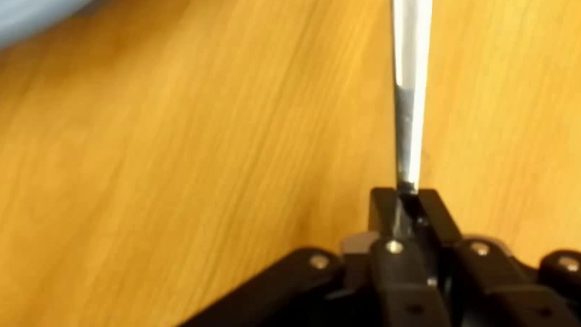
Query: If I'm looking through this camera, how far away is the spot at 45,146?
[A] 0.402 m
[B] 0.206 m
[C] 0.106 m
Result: B
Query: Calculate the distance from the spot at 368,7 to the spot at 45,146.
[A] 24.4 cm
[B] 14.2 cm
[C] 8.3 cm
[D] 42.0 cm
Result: B
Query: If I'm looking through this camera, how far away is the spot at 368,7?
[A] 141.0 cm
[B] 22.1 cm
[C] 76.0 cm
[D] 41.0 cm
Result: B
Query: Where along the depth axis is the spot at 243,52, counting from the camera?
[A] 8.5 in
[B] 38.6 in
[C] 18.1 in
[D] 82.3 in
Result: A
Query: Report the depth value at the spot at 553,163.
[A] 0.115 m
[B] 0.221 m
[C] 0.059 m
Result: B
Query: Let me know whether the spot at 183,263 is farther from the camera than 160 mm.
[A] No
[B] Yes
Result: B
